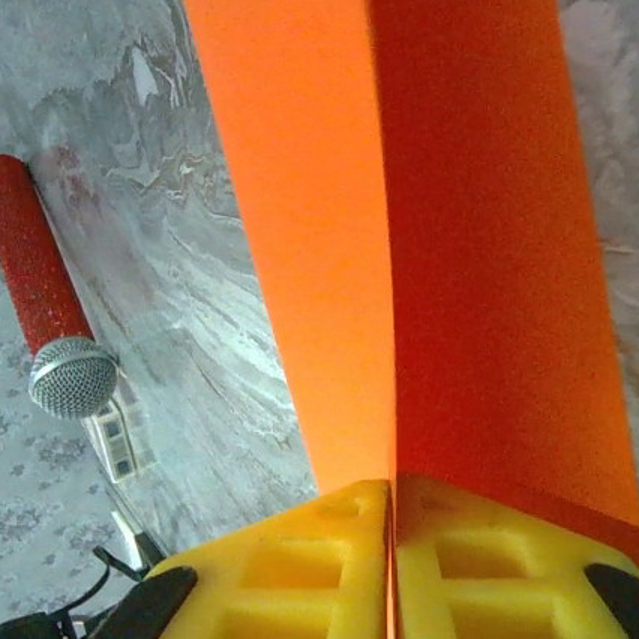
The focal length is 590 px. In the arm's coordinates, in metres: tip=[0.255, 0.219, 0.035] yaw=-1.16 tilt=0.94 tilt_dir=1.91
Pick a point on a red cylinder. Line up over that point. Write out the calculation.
Red cylinder: at (47, 305)
Spot straight below the gripper: (483, 453)
Error right in the picture: about -0.361 m
Error up in the picture: about -0.086 m (as if seen from straight overhead; perspective puts the point's pixel above the landing spot)
Picture right, in the arm's axes = (cos(yaw), sin(yaw)) = (cos(-1.16), sin(-1.16)) = (0.399, -0.917)
Picture up, in the arm's axes = (-sin(yaw), cos(yaw)) = (0.917, 0.399)
Move = error right * picture right + error up * picture up = -0.361 * (0.399, -0.917) + (-0.086) * (0.917, 0.399) = (-0.223, 0.297) m
Goal = tip + move = (0.255, 0.219) + (-0.223, 0.297) = (0.032, 0.516) m
Length of the move = sqrt((-0.223)^2 + 0.297^2) = 0.371 m
Lined up before moving (within 0.02 m)? 0.371 >= 0.02, so no
